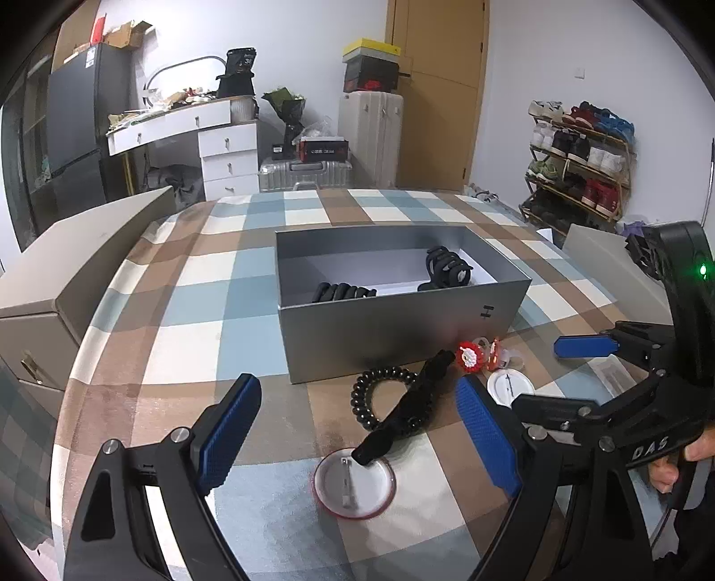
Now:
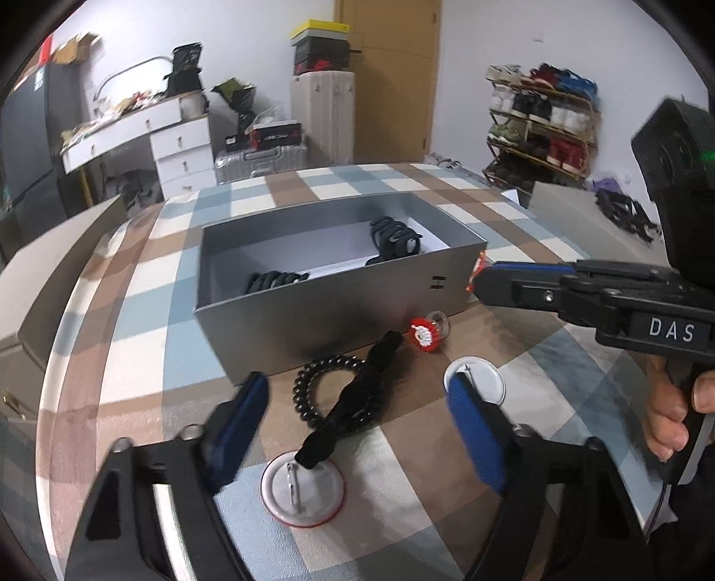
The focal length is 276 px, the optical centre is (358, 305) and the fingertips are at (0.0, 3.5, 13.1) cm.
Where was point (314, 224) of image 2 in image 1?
[374, 244]
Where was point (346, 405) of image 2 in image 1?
[404, 410]
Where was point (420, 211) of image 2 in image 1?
[472, 244]
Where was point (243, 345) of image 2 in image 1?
[312, 347]
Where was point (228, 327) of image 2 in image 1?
[302, 329]
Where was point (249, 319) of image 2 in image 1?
[323, 325]
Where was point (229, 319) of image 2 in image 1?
[306, 322]
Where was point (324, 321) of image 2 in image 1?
[385, 335]
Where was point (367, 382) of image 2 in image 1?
[423, 392]
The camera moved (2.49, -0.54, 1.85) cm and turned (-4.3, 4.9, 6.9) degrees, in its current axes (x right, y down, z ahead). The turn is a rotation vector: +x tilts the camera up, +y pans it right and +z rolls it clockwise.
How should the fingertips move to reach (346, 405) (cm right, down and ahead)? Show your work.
In image 1: (404, 410)
Lens distortion: too large to triangulate
Estimated depth ≈ 12.8 cm
Right of the camera ≈ -0.6 cm
Down from the camera ≈ 4.8 cm
Offset = (right, down, depth) − fingertips = (-0.6, 4.8, 12.8) − (0.0, 3.5, 13.1) = (-0.6, 1.3, -0.3) cm
Between the fingers? maybe
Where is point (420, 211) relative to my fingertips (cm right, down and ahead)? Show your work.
In image 1: (472, 244)
Lens distortion: too large to triangulate
Estimated depth ≈ 23.0 cm
Right of the camera ≈ 5.5 cm
Down from the camera ≈ -8.4 cm
Offset = (right, down, depth) − fingertips = (5.5, -8.4, 23.0) − (0.0, 3.5, 13.1) = (5.5, -11.9, 9.9) cm
Between the fingers? no
